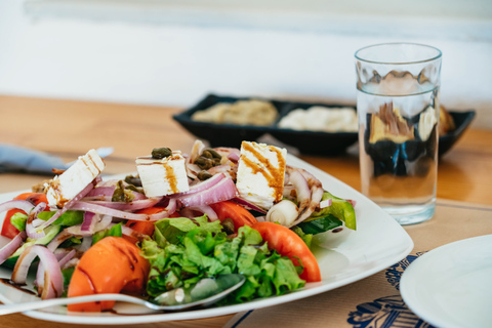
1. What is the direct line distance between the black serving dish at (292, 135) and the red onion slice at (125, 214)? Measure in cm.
27.2 centimetres
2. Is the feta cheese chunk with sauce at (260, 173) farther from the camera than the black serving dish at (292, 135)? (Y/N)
N.
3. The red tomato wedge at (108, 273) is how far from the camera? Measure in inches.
The camera is 19.1 inches from the red tomato wedge at (108, 273).
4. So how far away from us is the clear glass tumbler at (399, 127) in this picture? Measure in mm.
The camera is 608 millimetres from the clear glass tumbler at (399, 127).
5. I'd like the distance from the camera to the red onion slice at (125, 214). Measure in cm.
It's roughly 53.7 centimetres from the lens.
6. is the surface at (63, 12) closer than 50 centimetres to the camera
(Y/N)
N.
